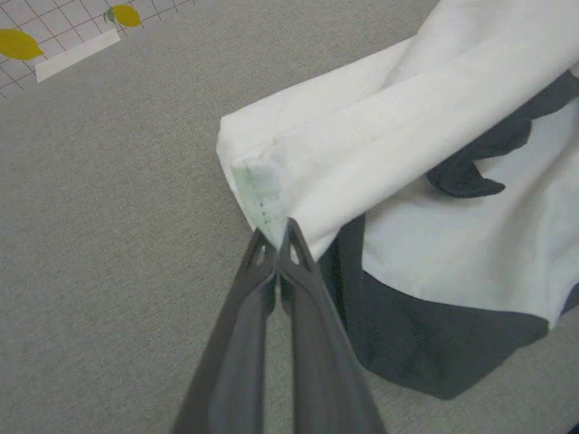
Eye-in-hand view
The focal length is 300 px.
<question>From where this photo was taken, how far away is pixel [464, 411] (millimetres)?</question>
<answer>About 169 mm</answer>
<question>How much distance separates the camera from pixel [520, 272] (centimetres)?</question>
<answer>About 18.0 cm</answer>
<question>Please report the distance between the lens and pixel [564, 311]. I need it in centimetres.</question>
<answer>About 18.3 cm</answer>
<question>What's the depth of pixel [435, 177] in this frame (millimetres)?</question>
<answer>About 203 mm</answer>
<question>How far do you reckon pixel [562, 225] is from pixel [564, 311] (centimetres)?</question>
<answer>About 5.4 cm</answer>
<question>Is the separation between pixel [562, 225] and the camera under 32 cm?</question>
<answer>Yes</answer>
